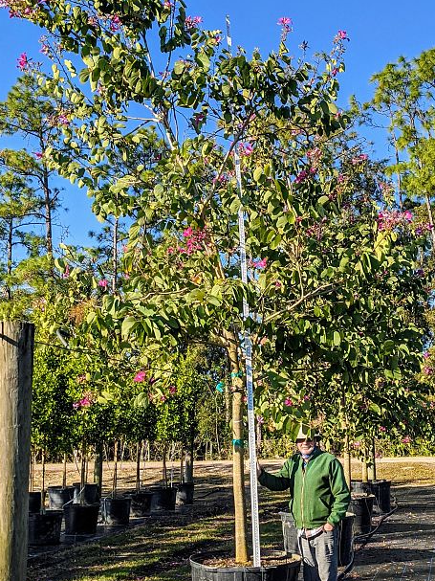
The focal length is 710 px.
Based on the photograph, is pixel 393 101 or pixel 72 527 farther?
pixel 393 101

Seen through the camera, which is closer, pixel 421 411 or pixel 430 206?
pixel 421 411

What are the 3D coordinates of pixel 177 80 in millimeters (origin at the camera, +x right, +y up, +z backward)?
(-317, 1659, -5664)

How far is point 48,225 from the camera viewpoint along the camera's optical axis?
26113 millimetres

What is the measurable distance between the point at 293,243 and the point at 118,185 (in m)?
1.49

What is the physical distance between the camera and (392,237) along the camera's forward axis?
5.15m

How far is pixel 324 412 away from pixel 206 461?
69.8 feet

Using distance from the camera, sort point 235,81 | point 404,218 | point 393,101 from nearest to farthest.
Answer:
point 235,81, point 404,218, point 393,101

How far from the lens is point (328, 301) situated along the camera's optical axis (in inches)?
218

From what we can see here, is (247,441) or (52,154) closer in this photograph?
(52,154)

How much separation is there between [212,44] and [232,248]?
1.65 m

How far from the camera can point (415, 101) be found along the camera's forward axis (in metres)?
25.5

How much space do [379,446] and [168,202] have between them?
25.2 meters

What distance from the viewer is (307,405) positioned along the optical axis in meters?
5.59

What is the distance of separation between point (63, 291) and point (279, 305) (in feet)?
6.05

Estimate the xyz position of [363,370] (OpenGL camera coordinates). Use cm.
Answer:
(118, -65, -576)

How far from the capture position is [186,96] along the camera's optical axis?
566 cm

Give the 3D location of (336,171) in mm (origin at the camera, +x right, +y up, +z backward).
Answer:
(1043, 1043, -6265)

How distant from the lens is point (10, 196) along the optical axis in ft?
85.7

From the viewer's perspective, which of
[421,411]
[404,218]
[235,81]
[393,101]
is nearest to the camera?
[235,81]

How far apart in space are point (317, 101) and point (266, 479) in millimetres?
3406

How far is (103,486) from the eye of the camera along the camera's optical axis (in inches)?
891

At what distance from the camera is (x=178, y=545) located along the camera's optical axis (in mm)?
11538
